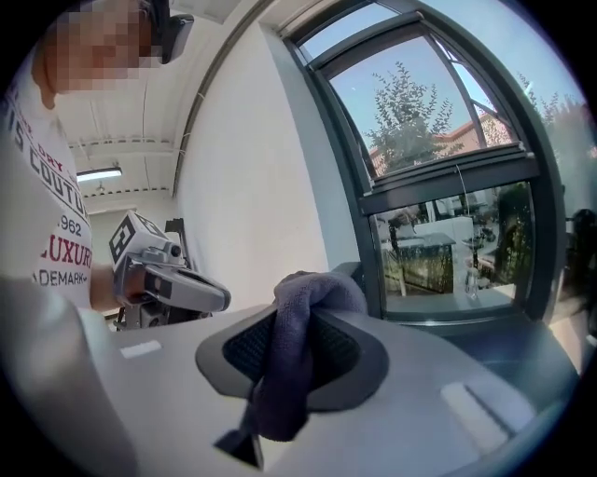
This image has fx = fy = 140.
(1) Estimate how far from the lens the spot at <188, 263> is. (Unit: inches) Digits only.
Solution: 88.2
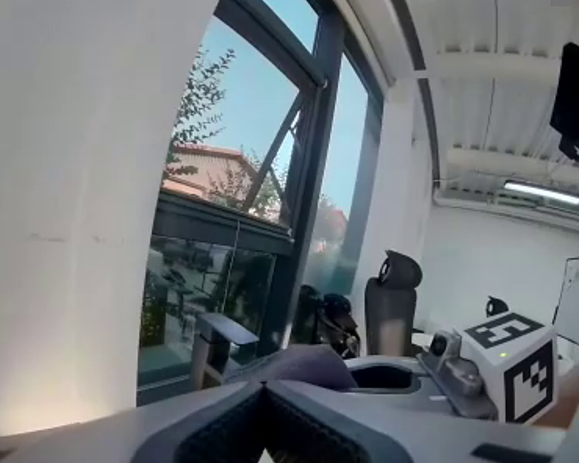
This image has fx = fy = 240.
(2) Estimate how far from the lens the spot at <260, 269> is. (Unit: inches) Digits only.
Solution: 43.7
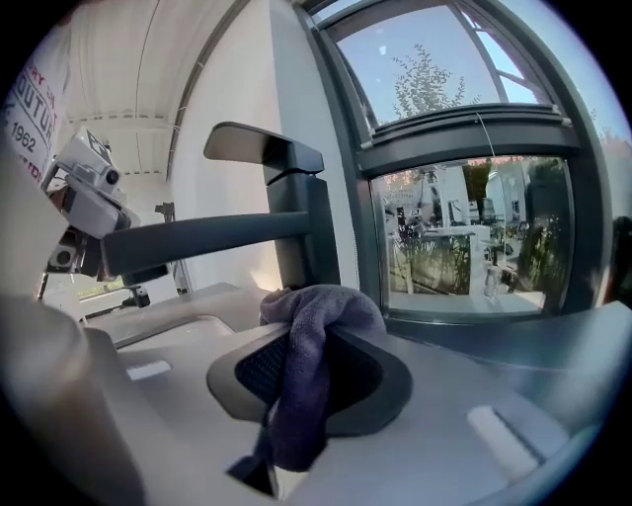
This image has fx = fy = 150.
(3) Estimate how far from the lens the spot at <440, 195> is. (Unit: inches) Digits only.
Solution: 15.8
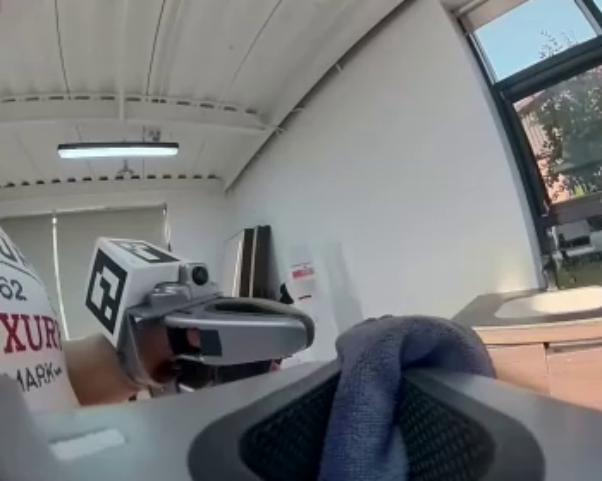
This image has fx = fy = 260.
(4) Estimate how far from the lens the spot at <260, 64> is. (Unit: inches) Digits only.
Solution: 83.9
